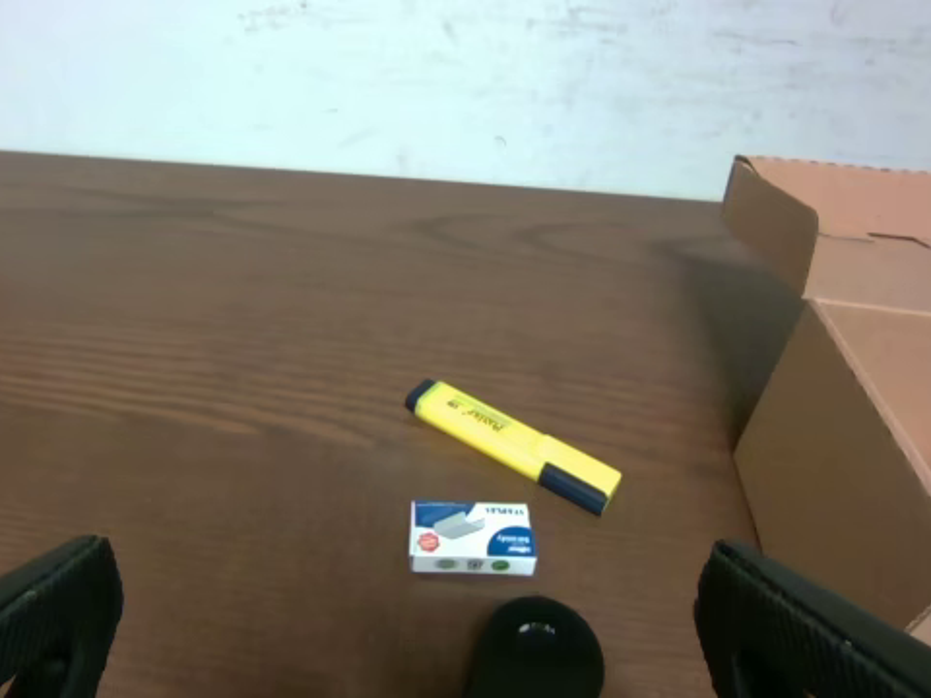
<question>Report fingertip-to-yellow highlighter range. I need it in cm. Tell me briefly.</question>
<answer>My estimate: 22.6 cm.</answer>
